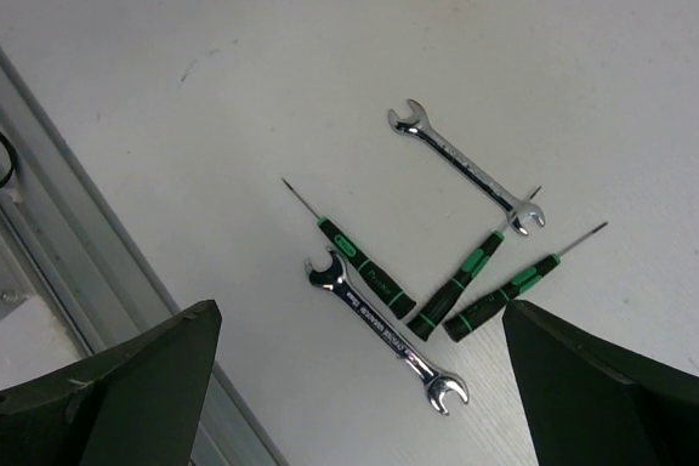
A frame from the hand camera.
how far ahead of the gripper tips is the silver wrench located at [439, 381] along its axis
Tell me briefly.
Approximately 69 mm.
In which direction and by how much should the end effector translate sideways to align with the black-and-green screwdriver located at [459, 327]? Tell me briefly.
69 mm to the right, more or less.
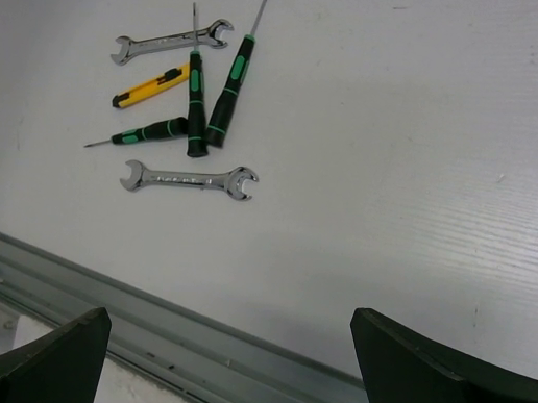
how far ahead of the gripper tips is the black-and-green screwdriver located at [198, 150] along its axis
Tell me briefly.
Approximately 230 mm.
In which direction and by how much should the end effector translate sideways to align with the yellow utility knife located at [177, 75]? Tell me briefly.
49 mm to the left, more or less.
